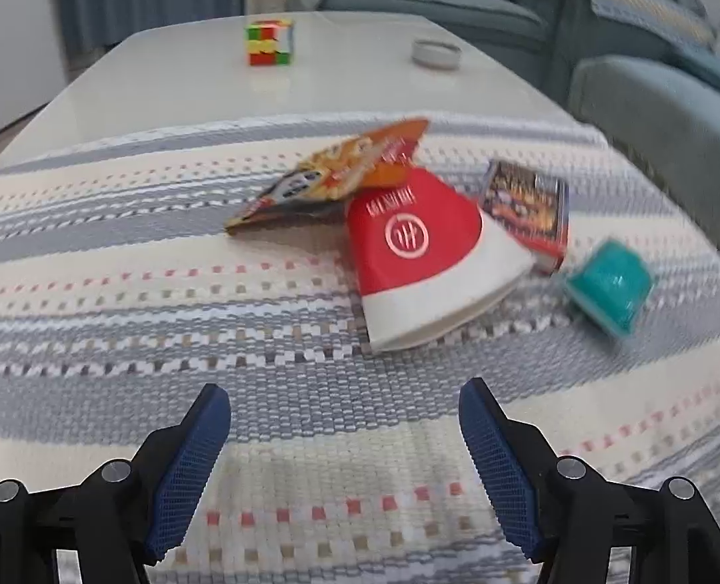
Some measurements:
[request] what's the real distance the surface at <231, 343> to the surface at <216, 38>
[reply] 660 millimeters
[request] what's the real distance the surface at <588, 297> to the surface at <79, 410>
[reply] 249 millimeters
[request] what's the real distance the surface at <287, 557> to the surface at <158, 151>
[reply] 310 millimeters
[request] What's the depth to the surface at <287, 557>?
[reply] 119 millimeters
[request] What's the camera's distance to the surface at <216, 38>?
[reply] 594 millimeters
